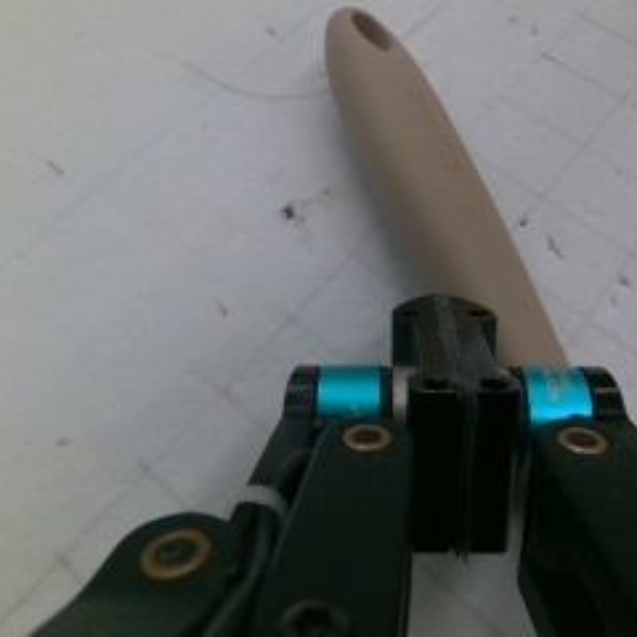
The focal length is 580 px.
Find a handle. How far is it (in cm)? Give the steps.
Pixel: (407, 144)
Edge pixels: (391, 218), (476, 175)
Apparent size = sqrt((476 - 391)^2 + (218 - 175)^2) = 95 px
Actual size ≈ 1.7 cm
Depth = focal length * actual size / apparent size = 580 * 1.7 / 95 = 10.4 cm
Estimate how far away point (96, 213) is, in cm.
12.9
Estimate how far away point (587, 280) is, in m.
0.124
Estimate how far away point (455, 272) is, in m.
0.097
